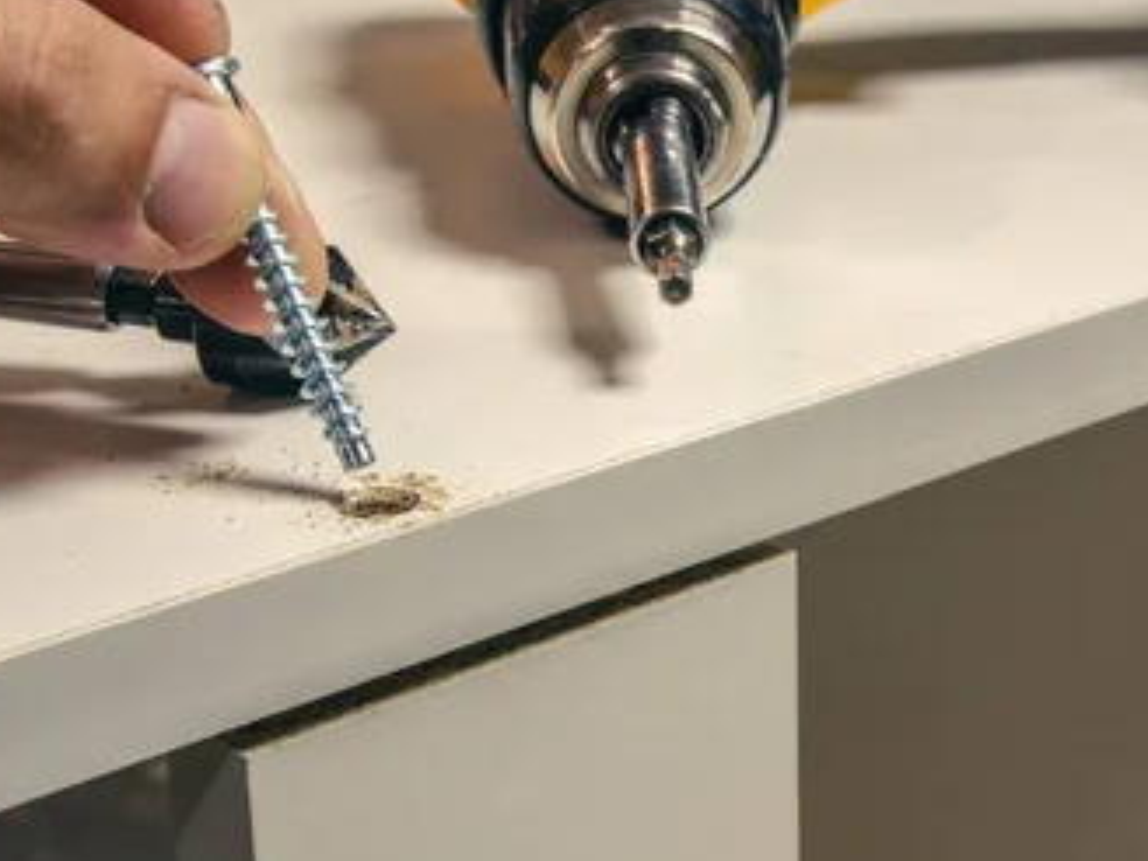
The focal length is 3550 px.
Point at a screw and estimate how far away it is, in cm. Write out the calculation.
Location: (295, 313)
Opposite edges: (208, 61), (355, 470)
Apparent size = sqrt((355 - 208)^2 + (470 - 61)^2) = 435 px
Real size: about 4.9 cm
Distance = focal length * real size / apparent size = 3550 * 4.9 / 435 = 40.0 cm
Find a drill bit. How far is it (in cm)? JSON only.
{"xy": [148, 309], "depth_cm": 43.5}
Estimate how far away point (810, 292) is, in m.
0.45
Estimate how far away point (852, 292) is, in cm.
45.1
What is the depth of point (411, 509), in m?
0.39
